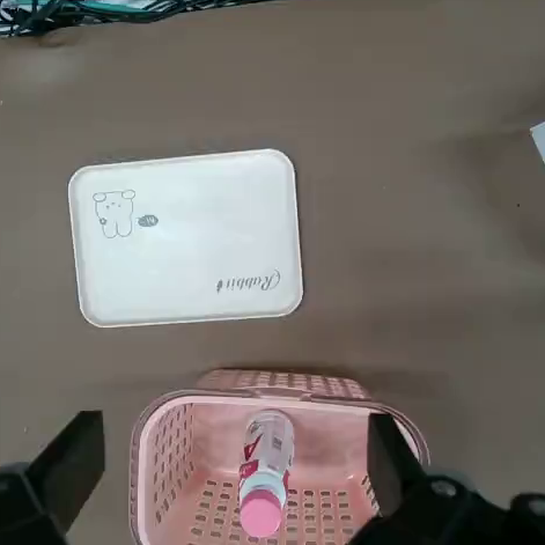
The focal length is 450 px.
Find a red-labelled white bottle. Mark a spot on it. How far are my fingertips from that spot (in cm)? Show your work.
Where the fingertips would meet: at (238, 419), depth ≈ 15.6 cm
Red-labelled white bottle: at (265, 471), depth ≈ 45.4 cm
Ahead = object depth − fingertip depth = 45.4 − 15.6 = 29.8 cm
Right of the fingertips ≈ 1.1 cm
Down from the fingertips ≈ 15.0 cm
Distance = √(ahead² + right² + down²) = √(29.8² + 1.1² + 15.0²) = 33.4 cm
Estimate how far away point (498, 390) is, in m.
0.598
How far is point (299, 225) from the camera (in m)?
0.602
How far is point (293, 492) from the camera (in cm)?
60.2
